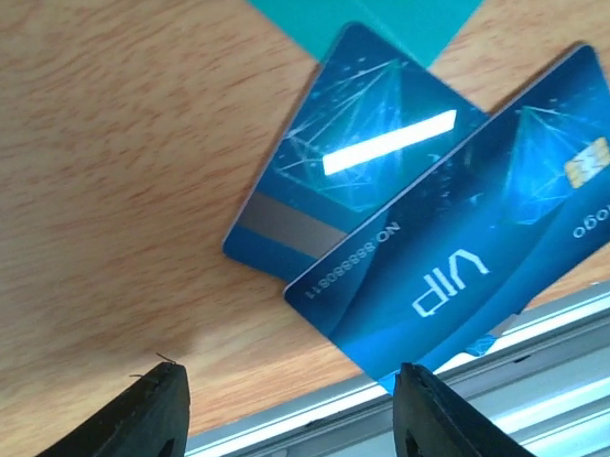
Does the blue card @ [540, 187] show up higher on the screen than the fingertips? yes
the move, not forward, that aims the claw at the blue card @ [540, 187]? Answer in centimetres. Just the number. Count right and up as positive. (5.9, 3.8)
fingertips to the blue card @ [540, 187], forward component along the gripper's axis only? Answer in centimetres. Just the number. 2.7
